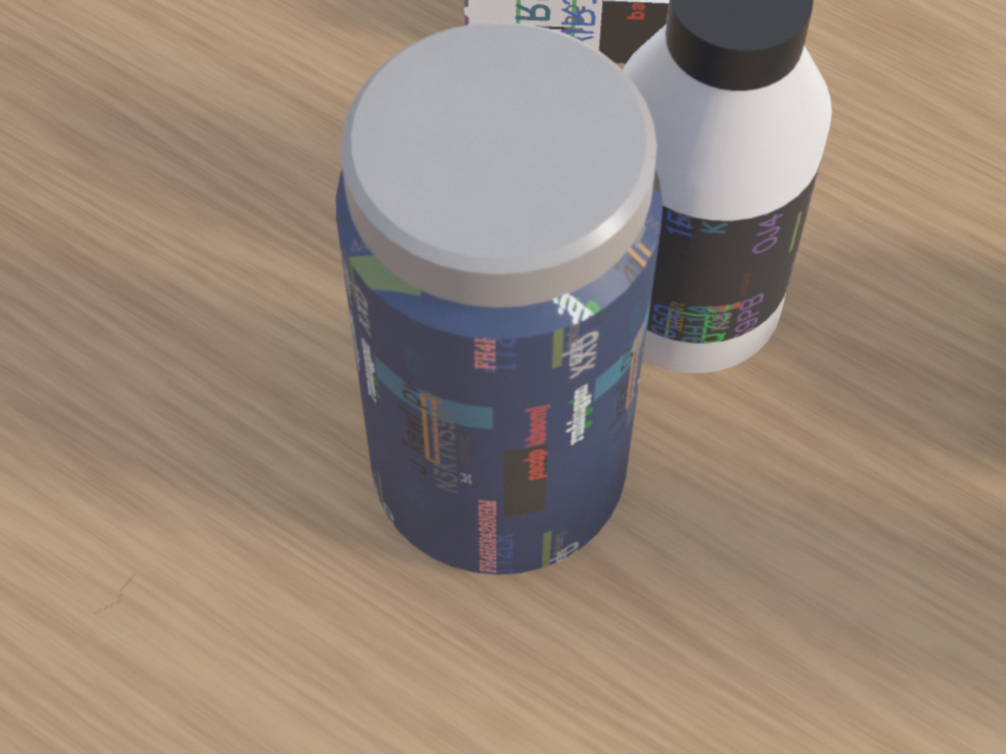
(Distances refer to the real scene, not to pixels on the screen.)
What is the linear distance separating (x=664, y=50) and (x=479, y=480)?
0.102 meters

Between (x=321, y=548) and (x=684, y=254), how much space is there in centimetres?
11.4

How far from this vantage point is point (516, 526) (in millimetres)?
393

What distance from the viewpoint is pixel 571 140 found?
1.050 feet

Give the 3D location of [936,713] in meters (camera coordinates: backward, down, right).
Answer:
(-0.405, 0.078, 0.101)

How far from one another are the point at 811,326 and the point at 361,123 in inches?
6.96

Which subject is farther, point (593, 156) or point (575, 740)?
point (575, 740)

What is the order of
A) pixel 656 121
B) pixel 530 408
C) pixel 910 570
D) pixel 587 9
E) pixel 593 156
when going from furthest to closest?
pixel 587 9
pixel 910 570
pixel 656 121
pixel 530 408
pixel 593 156

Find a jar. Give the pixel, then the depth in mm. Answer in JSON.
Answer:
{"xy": [498, 288], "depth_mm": 312}

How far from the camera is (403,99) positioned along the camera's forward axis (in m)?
0.325

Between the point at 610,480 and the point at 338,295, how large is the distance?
10.3cm

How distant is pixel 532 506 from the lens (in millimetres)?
386

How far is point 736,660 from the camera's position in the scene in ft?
1.350

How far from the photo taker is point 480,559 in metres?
0.409

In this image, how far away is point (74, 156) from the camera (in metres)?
0.486

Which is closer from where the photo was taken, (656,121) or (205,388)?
(656,121)

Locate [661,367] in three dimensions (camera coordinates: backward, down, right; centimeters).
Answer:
(-45.2, -0.2, 4.1)

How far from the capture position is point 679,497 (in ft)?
1.421
